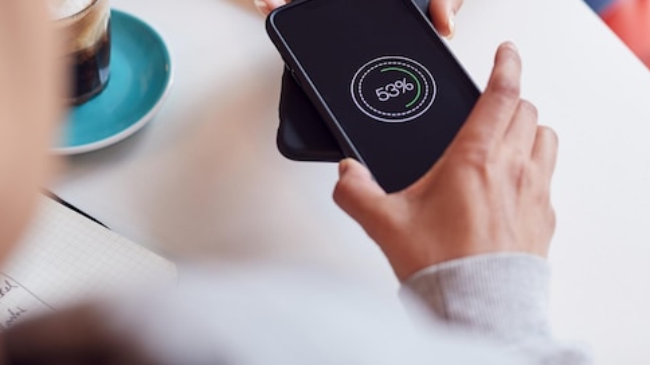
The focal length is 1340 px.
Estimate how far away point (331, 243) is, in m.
0.784
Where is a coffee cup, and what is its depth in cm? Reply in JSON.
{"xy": [81, 18], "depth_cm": 77.8}
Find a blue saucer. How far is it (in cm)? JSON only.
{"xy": [121, 89], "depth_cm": 84.8}
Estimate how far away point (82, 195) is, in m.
0.800
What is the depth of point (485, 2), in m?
0.908
